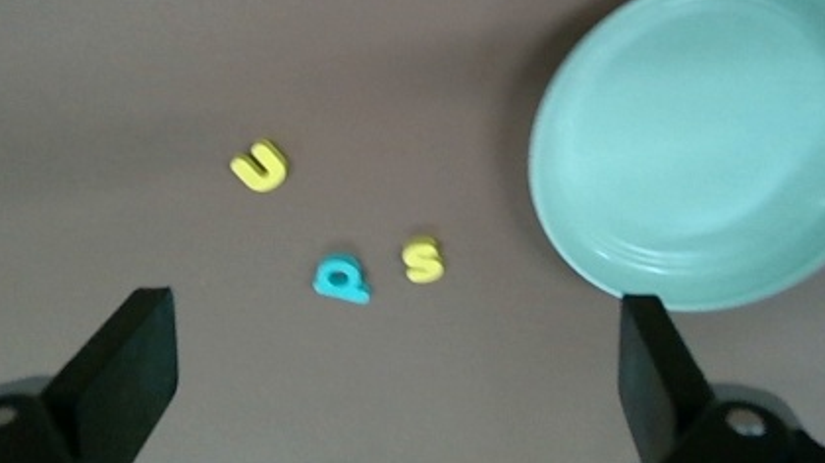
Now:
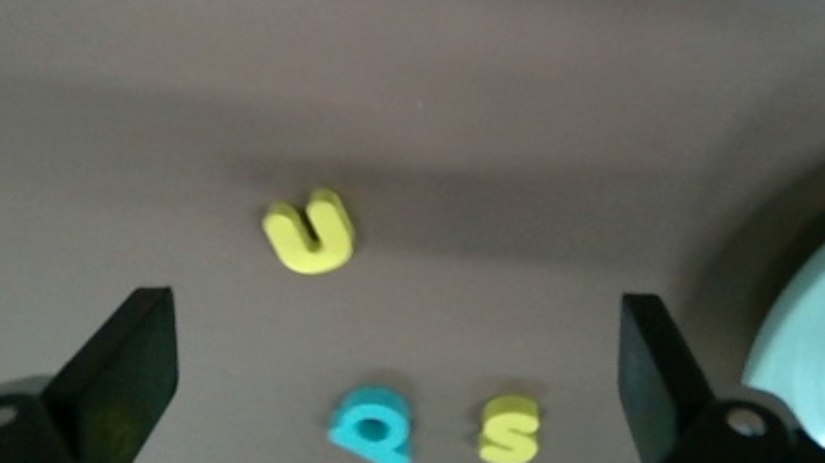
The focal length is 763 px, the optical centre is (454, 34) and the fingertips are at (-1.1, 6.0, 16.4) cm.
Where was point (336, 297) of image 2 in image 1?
[290, 200]
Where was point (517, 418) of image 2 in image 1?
[424, 249]
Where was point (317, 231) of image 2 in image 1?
[262, 164]
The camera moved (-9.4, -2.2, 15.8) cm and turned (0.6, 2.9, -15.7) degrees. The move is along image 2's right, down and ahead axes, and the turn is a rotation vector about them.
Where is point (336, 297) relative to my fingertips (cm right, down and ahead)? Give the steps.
In image 1: (290, 200)
Lens distortion: small
With the camera's turn undone = (290, 200) rotated by (-0.6, -2.9, 15.7) degrees = (208, 154)
Shift in y = 154 - 297 = -143 px
Pixels from centre = 154 - 34 = 120 px
Depth = (focal length * move down - pixels from centre * move ahead) / shift = (763 * (-2.2) - 120 * 15.8) / (-143) = (-1678.6 - 1896) / (-143) = -3574.6 / (-143) = 25.0 cm
Right of the camera = (x - centre x) * depth / focal length = (336 - 454) * 25.0 / 763 = -3.9 cm
Down from the camera = (y - centre y) * depth / focal length = (297 - 34) * 25.0 / 763 = 8.6 cm
Offset = (right, down, depth) - fingertips = (-3.9, 8.6, 25.0) - (-1.1, 6.0, 16.4) = (-2.8, 2.6, 8.6) cm
If I closed now, would that point be between the fingertips? no
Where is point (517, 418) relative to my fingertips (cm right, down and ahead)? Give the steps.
In image 1: (424, 249)
Lens distortion: small
With the camera's turn undone = (424, 249) rotated by (-0.6, -2.9, 15.7) degrees = (327, 237)
Shift in x = 327 - 517 = -190 px
Pixels from centre = 327 - 454 = -127 px
Depth = (focal length * move right - pixels from centre * move ahead) / shift = (763 * (-9.4) - (-127) * 15.8) / (-190) = (-7172.2 - (-2006.6)) / (-190) = -5165.6 / (-190) = 27.2 cm
Right of the camera ≈ 2.3 cm
Down from the camera ≈ 13.9 cm
Offset = (right, down, depth) - fingertips = (2.3, 13.9, 27.2) - (-1.1, 6.0, 16.4) = (3.4, 7.9, 10.8) cm
If I closed now, would that point be between the fingertips? no
